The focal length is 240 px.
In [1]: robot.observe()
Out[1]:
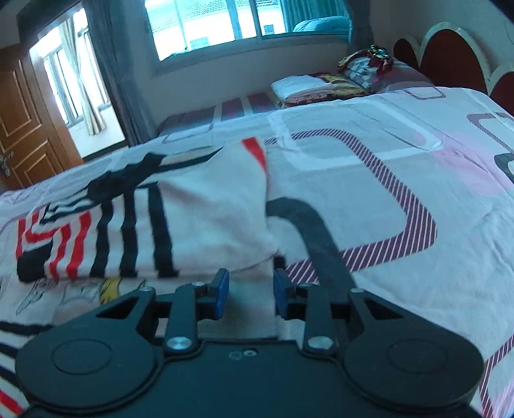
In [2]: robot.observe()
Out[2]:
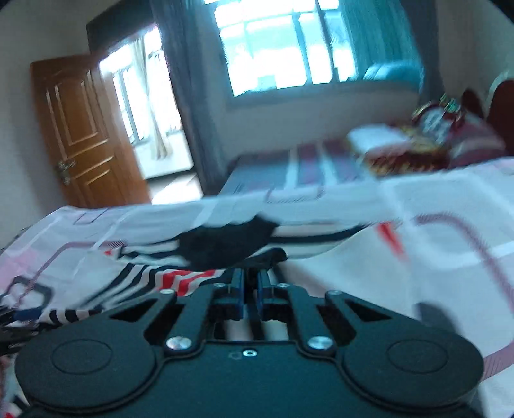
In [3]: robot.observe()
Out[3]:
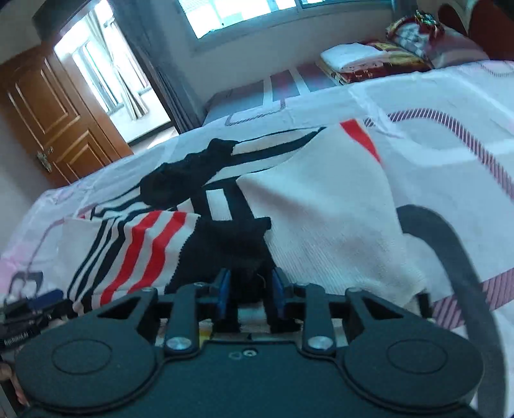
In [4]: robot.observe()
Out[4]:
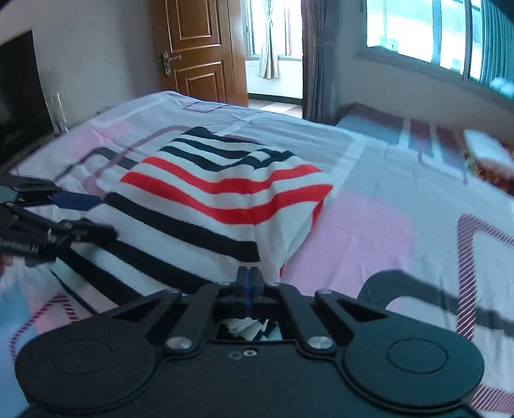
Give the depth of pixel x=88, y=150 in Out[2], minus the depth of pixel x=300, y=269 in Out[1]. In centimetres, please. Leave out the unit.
144.0
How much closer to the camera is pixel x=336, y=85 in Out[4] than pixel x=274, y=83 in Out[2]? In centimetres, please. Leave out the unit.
22.4
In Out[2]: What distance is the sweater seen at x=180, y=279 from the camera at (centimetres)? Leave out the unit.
26.5
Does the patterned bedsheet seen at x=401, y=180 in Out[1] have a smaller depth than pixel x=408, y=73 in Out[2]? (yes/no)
Yes.
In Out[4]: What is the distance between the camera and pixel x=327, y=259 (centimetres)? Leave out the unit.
18.6
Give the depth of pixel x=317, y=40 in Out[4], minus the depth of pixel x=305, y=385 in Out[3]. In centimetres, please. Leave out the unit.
121.6
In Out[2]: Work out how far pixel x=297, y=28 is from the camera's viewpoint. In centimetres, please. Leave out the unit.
140.8
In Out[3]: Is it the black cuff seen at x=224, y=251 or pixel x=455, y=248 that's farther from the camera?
black cuff seen at x=224, y=251
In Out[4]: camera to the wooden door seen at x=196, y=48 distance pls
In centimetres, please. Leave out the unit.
151.9
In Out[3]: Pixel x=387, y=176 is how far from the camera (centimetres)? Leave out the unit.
18.0
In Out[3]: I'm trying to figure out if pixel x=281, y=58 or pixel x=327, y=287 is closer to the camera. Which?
pixel x=327, y=287
